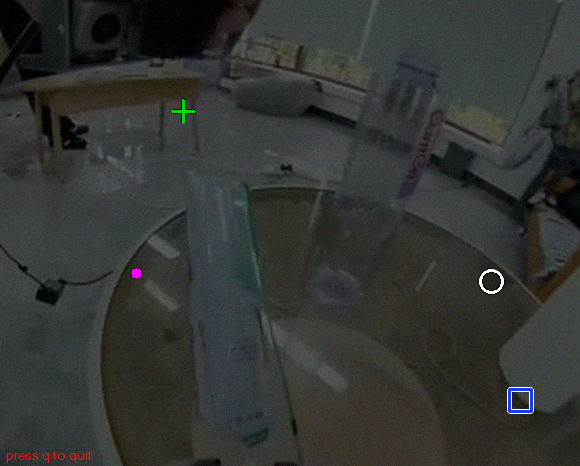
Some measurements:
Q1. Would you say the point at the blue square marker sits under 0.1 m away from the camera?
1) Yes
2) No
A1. 2

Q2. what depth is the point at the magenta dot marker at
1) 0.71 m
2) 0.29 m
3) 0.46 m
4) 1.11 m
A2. 2

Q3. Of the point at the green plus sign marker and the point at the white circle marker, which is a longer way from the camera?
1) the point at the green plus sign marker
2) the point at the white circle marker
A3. 1

